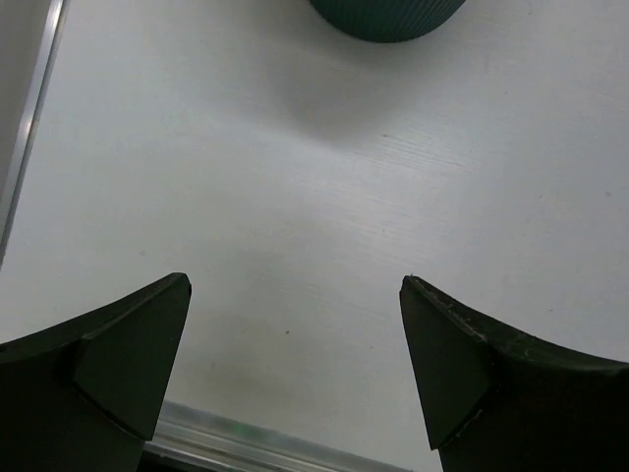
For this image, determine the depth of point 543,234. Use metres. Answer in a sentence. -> Looking through the camera, point 543,234 is about 0.350 metres away.
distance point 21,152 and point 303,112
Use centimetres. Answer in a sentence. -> The segment joining point 21,152 and point 303,112 has a length of 25.9 centimetres.
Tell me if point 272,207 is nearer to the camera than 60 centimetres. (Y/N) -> Y.
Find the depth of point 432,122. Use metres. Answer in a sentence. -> Relative to the camera, point 432,122 sits at a depth of 0.344 metres.
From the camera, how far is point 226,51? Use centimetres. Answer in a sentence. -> From the viewpoint of this photo, point 226,51 is 33.9 centimetres away.
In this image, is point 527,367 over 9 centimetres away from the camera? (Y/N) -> N.
